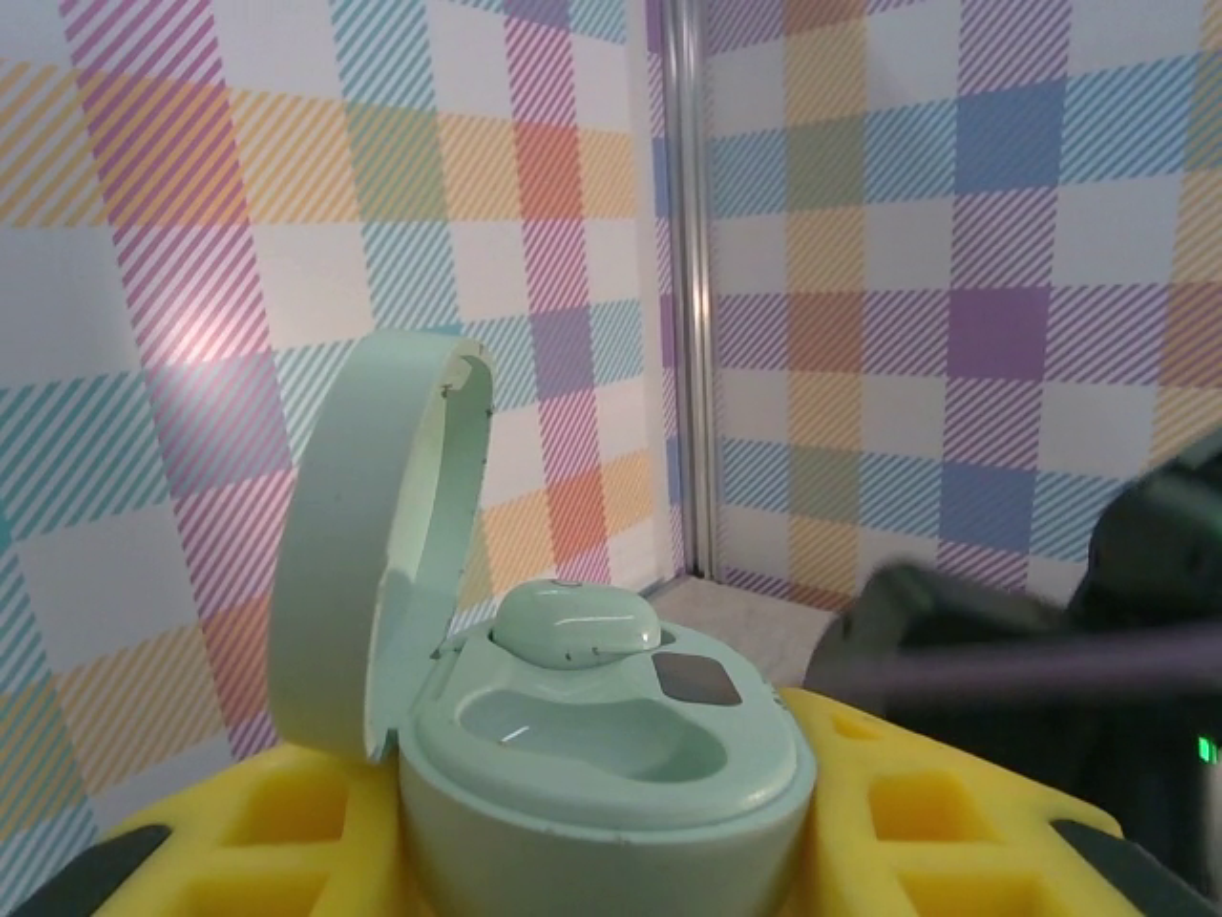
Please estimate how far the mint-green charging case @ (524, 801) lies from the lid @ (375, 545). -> The estimated distance from the lid @ (375, 545) to the mint-green charging case @ (524, 801) is 2.2cm.
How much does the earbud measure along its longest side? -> The overall length of the earbud works out to 1.9cm.
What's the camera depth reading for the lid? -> From where the picture was taken, the lid is about 5.1cm away.
